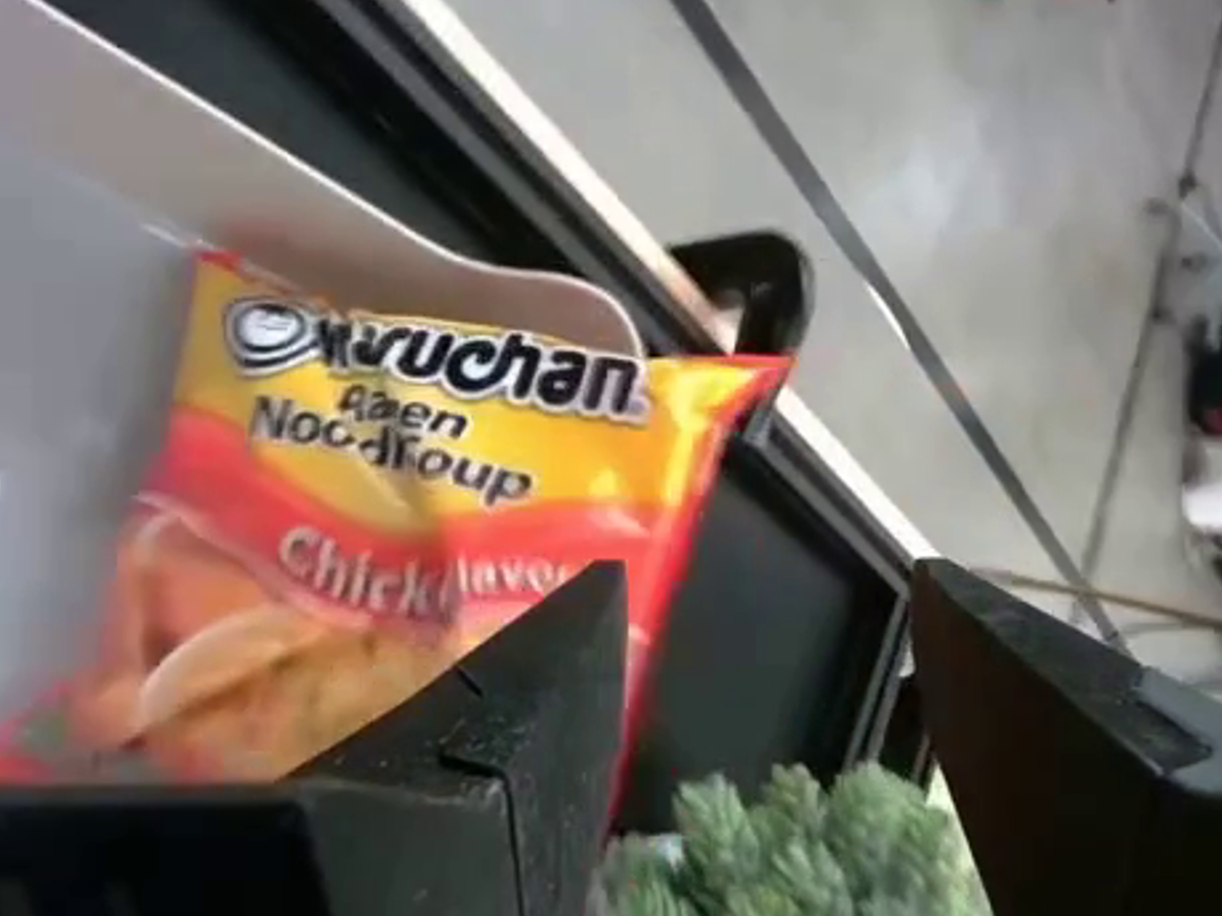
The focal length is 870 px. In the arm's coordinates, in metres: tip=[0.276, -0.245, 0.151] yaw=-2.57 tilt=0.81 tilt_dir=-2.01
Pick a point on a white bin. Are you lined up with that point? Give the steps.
White bin: at (25, 302)
Spot straight below the gripper: (508, 568)
Gap right in the image ≈ -0.068 m
Gap up in the image ≈ 0.053 m
Image right, in the arm's axes = (cos(yaw), sin(yaw)) = (cos(-2.57), sin(-2.57)) = (-0.841, -0.541)
Image up, in the arm's axes = (-sin(yaw), cos(yaw)) = (0.541, -0.841)
Move = gap right · image right + gap up · image up = -0.068 · (-0.841, -0.541) + 0.053 · (0.541, -0.841) = (0.086, -0.008) m
Goal = tip + move = (0.276, -0.245) + (0.086, -0.008) = (0.362, -0.253) m
Length of the move = √(0.086² + (-0.008)²) = 0.086 m
Lined up (within 0.02 m)? 0.086 ≥ 0.02, so no
